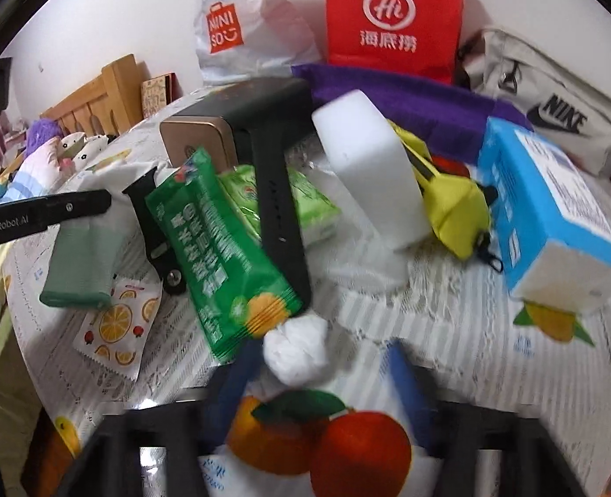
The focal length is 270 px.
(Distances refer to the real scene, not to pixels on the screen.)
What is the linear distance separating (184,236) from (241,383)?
0.087 m

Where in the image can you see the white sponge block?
(373, 168)

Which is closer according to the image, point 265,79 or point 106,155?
point 265,79

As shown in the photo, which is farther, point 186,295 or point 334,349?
point 186,295

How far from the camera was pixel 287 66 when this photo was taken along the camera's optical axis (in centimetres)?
40.6

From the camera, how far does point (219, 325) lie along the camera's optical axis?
0.368ft

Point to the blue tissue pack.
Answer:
(553, 204)

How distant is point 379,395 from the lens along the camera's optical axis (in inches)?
4.06

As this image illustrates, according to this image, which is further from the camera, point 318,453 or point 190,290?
point 190,290

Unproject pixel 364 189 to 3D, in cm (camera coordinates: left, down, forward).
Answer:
(-2.4, -2.4, 10.6)

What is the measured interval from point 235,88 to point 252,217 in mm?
153

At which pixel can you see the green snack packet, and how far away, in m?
(220,247), 0.126 m

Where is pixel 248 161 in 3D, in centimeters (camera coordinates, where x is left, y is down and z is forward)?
(4.3, -6.5, 19.2)

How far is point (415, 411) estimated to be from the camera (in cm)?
6.9

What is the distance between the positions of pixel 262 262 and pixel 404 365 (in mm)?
72

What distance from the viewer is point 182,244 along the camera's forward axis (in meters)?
0.138

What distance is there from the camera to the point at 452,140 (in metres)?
0.215

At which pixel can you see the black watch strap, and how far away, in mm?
(279, 195), 151 mm

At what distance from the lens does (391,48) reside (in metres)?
0.345

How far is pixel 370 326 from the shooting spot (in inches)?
4.95

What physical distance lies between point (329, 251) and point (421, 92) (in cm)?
35.5
